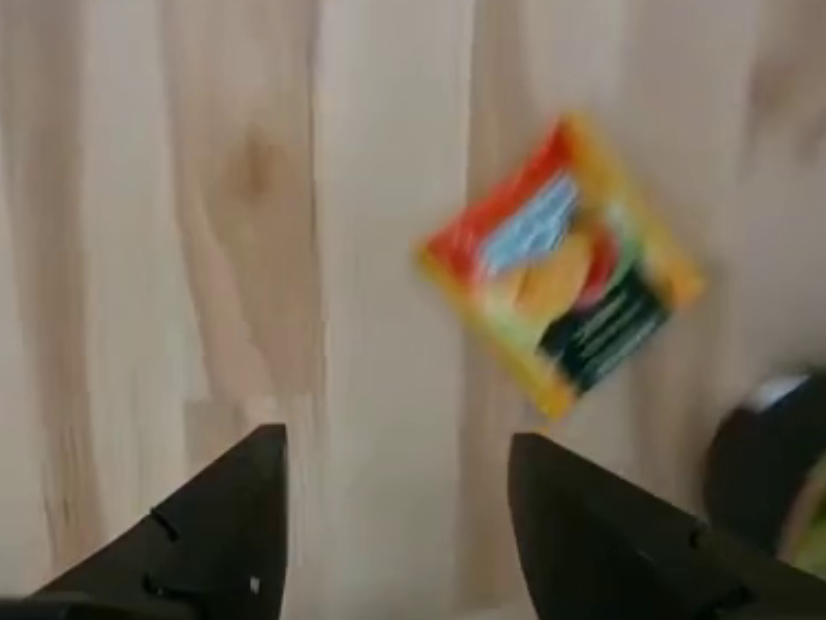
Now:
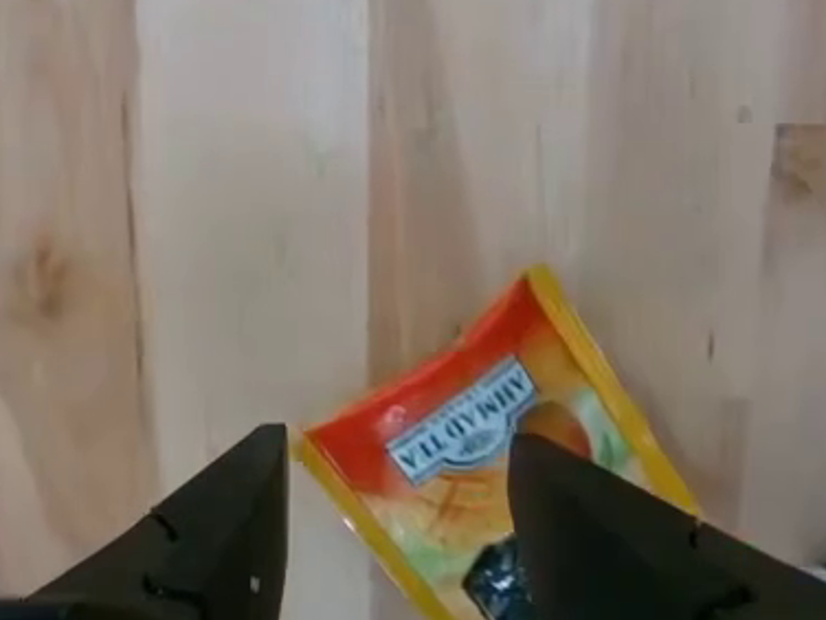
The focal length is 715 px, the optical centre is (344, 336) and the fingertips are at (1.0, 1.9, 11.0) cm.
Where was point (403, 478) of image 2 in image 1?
[492, 269]
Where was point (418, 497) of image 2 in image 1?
[503, 283]
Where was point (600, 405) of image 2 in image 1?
[625, 208]
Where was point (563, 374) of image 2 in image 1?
[598, 184]
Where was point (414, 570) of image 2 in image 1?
[500, 339]
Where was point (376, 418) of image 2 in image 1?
[474, 227]
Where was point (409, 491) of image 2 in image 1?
[497, 279]
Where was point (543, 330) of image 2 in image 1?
[582, 153]
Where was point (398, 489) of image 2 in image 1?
[489, 277]
